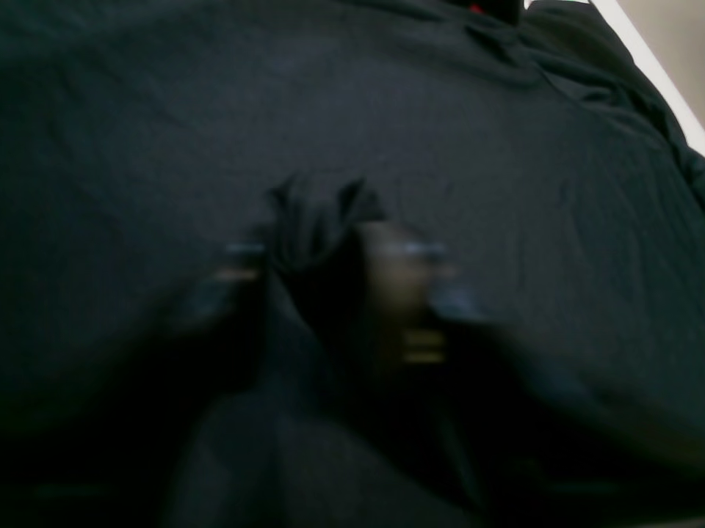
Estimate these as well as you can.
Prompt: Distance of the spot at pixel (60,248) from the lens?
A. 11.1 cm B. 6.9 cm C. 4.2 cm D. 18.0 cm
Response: D.

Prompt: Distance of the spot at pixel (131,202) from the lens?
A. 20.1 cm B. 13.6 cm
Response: A.

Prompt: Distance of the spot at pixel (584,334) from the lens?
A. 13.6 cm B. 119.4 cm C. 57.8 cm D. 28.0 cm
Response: D.

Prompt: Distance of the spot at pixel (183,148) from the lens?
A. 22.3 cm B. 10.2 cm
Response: A.

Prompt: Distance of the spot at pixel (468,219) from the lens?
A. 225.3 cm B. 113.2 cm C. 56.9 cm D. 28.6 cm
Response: D.

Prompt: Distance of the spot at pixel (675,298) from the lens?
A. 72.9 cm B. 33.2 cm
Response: B.

